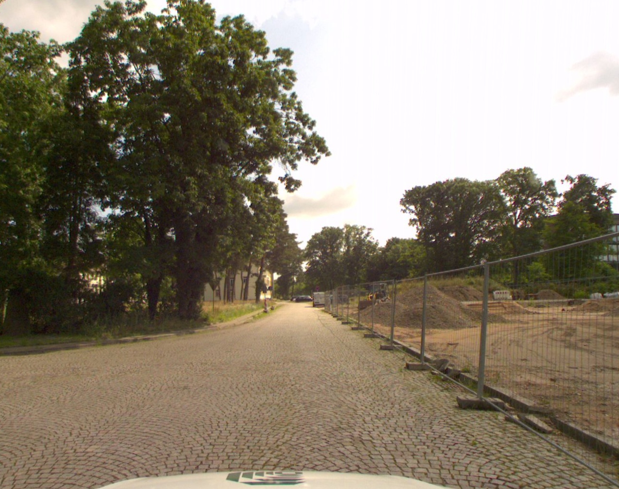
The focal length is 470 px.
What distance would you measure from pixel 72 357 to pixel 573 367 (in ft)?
43.4

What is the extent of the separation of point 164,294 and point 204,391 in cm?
2394

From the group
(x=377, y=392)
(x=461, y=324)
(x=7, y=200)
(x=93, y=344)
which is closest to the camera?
(x=377, y=392)

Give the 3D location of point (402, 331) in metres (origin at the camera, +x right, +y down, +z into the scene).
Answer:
(4.33, 4.17, 22.86)

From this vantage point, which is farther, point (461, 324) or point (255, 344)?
point (461, 324)

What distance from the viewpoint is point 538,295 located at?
58.3m

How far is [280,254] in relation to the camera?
76.5 m

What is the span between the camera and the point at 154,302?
27717mm

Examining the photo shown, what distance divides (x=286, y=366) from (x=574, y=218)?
87.0 metres

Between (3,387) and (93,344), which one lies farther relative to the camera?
(93,344)

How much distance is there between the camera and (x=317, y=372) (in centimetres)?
935

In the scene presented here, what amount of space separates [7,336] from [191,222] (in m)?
9.93

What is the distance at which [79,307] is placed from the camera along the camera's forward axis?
2148 centimetres

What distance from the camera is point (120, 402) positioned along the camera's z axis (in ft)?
22.3

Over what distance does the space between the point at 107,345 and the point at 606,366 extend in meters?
16.1

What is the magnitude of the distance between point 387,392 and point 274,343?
828 centimetres

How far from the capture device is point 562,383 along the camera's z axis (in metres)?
9.16

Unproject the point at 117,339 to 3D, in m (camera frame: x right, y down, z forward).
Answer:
(-8.41, 4.02, 19.14)

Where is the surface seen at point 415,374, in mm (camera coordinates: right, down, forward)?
(2033, 2540, 9265)

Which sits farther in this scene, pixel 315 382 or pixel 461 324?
pixel 461 324

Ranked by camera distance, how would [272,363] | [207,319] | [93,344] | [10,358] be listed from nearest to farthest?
[272,363] → [10,358] → [93,344] → [207,319]

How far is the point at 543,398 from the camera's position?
7.67m

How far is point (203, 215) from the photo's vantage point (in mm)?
23994
